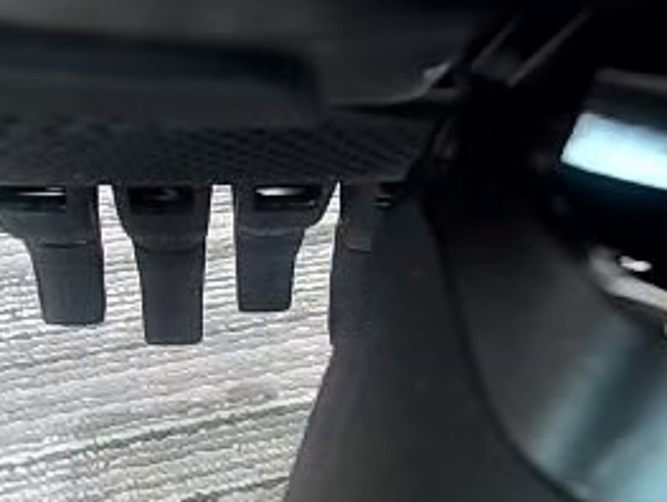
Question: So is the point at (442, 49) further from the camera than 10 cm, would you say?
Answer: Nope

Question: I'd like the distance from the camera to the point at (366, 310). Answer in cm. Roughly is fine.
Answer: Approx. 7 cm

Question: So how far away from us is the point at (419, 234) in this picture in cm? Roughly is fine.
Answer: Approx. 7 cm

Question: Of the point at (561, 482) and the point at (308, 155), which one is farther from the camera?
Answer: The point at (308, 155)

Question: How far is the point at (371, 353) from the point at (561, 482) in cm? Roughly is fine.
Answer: Approx. 2 cm

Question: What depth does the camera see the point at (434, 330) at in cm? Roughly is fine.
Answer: Approx. 6 cm

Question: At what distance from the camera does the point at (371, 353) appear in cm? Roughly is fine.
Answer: Approx. 7 cm

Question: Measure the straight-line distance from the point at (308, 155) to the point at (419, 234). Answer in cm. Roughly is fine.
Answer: Approx. 2 cm

